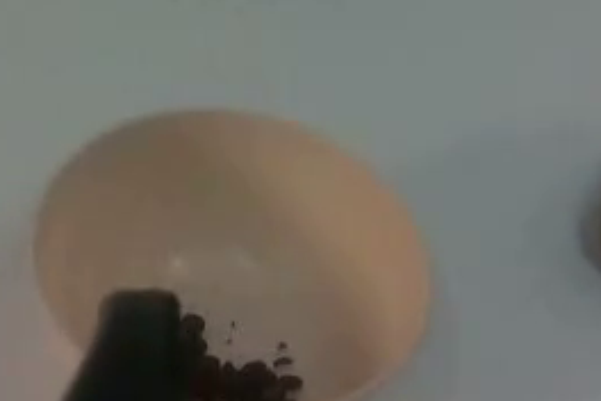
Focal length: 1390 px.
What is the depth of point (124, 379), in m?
0.099
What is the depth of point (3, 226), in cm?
60.1
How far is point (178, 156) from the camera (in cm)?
56.5
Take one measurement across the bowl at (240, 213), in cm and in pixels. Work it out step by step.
True size ~ 14.4 cm
Edges: (65, 166), (406, 360)
Size in pixels = sqrt((406 - 65)**2 + (360 - 166)**2) = 392 px
